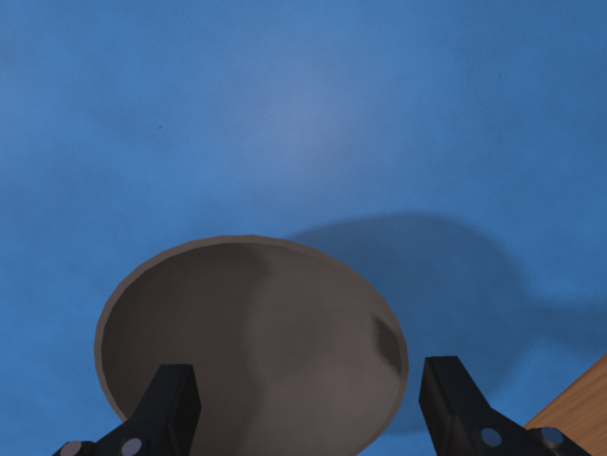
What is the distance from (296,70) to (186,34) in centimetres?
4.1

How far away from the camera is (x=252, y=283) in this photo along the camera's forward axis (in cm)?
16.5

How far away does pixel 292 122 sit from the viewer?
0.142 m

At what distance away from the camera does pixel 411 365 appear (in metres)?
0.186

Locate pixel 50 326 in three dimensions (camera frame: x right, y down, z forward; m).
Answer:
(-0.125, 0.049, 0.181)

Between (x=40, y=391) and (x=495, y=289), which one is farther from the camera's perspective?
(x=40, y=391)

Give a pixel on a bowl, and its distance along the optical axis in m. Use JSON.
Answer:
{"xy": [258, 346], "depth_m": 0.178}

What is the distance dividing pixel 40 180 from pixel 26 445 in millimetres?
167

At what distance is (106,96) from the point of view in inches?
5.49

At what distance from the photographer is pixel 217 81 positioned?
13.7 centimetres

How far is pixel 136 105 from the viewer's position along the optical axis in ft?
0.461

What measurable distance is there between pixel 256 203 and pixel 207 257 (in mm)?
30

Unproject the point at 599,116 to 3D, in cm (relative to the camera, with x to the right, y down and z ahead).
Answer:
(11.4, -4.3, 14.0)

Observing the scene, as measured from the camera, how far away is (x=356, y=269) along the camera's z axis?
0.545 feet

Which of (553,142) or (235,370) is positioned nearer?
(553,142)

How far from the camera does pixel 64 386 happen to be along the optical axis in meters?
0.195

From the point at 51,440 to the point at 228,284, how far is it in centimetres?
15.5

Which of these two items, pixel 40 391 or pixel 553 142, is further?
pixel 40 391
